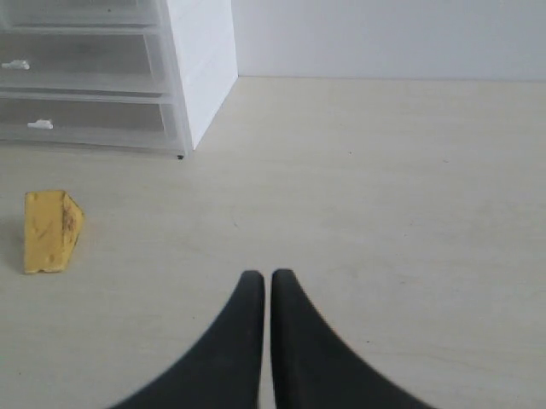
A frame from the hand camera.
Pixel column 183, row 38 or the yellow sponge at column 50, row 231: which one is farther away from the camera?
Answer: The farther one is pixel column 183, row 38.
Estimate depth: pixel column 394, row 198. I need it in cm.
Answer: Close to 41.6 centimetres.
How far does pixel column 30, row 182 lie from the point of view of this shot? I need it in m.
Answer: 0.471 metres from the camera.
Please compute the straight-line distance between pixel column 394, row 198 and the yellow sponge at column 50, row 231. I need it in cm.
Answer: About 31.8 centimetres.
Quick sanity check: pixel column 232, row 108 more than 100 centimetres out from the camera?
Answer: No.
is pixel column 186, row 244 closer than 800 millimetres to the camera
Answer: Yes.
